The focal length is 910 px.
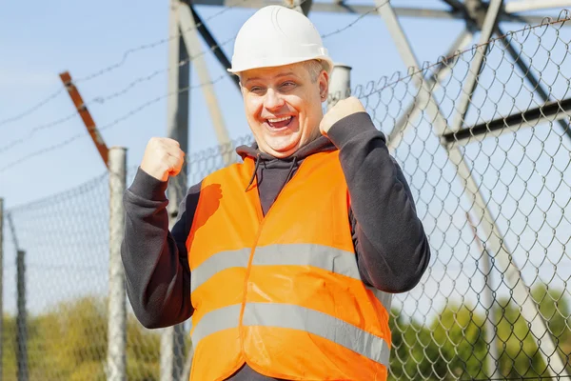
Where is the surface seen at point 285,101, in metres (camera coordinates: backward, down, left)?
(-2.45, -0.24, 0.00)

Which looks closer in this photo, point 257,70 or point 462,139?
point 257,70

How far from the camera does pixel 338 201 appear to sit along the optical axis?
91.7 inches

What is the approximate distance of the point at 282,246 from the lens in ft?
7.57

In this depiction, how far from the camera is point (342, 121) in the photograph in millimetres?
2264

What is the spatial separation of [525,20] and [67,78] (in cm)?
380

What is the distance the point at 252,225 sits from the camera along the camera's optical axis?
7.92 ft

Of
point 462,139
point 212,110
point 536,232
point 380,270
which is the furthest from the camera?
point 212,110

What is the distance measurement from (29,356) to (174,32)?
3.32 m

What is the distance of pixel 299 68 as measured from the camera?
8.08 feet

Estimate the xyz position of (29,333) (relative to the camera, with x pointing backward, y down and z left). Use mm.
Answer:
(-7266, 1148, 2055)

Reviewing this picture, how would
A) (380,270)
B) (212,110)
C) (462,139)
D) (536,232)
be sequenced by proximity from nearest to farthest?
(380,270) → (536,232) → (462,139) → (212,110)

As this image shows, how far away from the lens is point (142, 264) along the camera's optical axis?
2.44 m

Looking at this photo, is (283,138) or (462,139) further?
(462,139)

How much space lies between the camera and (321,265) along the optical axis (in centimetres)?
226

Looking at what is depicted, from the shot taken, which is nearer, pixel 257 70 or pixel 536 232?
pixel 257 70

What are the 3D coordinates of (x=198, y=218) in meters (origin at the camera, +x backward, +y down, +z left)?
(-2.56, 0.08, 0.25)

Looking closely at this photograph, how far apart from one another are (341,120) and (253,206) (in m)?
0.37

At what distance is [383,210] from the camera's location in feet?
6.97

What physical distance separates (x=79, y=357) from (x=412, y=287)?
656 centimetres

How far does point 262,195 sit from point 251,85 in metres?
0.31

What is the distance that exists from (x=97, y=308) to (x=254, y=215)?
13.4 ft

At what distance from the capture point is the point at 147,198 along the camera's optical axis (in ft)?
8.00
